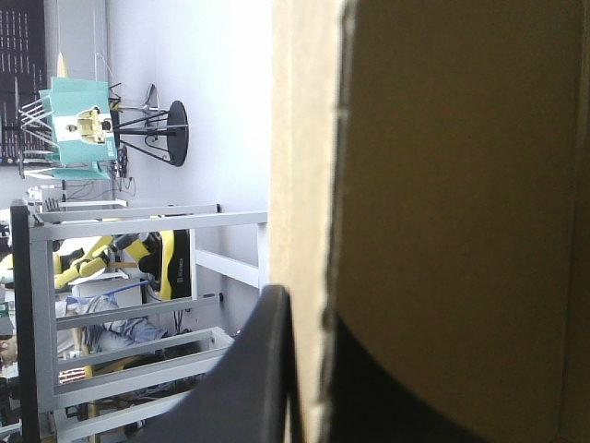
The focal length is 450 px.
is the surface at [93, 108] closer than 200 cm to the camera No
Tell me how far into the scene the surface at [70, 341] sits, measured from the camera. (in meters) 2.960 m
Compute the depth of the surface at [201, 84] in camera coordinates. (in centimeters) 264.0 cm
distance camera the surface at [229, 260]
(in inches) 92.0 in
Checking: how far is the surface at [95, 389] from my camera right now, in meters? 1.622 m
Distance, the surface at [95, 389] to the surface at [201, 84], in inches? 66.4 in
